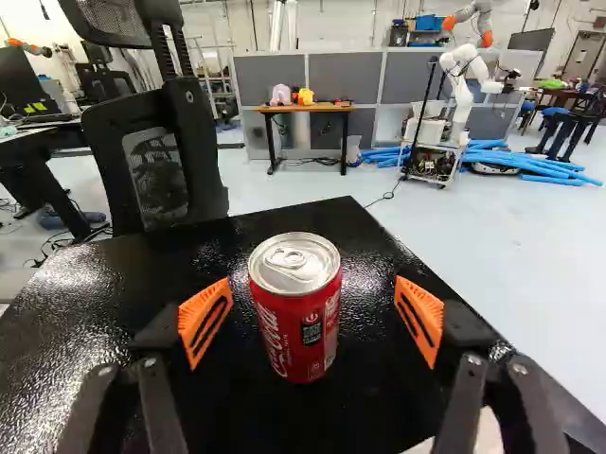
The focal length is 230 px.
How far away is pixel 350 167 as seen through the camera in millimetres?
2982

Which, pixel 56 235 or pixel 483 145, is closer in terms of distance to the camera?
pixel 56 235

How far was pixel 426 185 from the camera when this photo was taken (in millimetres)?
2450

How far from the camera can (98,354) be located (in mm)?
197

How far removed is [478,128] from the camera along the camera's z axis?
9.510 ft

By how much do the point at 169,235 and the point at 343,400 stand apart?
326mm

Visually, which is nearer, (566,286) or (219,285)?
(219,285)

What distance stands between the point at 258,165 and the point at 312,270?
3228 millimetres

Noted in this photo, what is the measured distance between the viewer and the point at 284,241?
0.149 meters

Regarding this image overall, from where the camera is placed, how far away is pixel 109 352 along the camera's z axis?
0.652 feet

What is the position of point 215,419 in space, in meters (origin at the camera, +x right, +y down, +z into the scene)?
(-0.068, 0.128, 0.158)

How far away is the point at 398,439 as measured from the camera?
0.476 feet

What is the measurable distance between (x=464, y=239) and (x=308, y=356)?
6.242 ft

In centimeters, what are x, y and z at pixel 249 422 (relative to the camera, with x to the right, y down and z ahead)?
(-4.3, 12.9, 15.6)

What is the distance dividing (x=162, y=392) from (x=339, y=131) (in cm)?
312.6

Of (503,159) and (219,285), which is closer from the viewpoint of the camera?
(219,285)

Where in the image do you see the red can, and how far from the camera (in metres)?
(298, 326), 0.132 metres

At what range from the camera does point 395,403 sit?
6.38 inches
